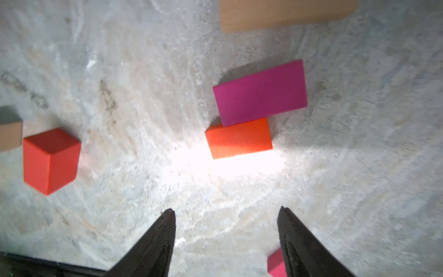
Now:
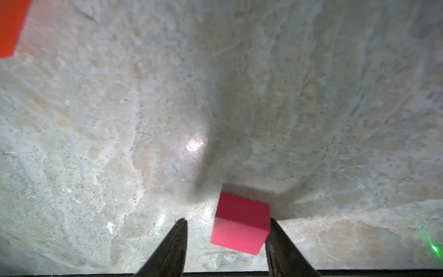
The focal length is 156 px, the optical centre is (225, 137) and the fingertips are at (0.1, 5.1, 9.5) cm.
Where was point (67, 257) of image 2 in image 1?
[104, 251]
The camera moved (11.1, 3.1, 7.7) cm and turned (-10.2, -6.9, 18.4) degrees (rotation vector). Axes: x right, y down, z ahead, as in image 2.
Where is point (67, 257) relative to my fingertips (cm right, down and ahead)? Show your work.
Match in image 1: (104, 251)
Lens distortion: small
Without the rotation = (104, 251) rotated by (10.2, 6.9, -18.4) degrees = (173, 231)
Disparity in x = 173 − 67 = 106 px
Pixels from centre = 173 − 225 = -52 px
Depth = (focal length × move right − pixels from centre × move ahead) ÷ disparity = (156 × 11.1 − (-52) × 7.7) ÷ 106 = (1731.6 − (-400.4)) ÷ 106 = 2132 ÷ 106 = 20.1 cm
Right of the camera ≈ -20.4 cm
Down from the camera ≈ 14.5 cm
From the fingertips = (right, down, depth) − fingertips = (-20.4, 14.5, 20.1) − (0.1, 5.1, 9.5) = (-20.5, 9.4, 10.6) cm
Between the fingers? no
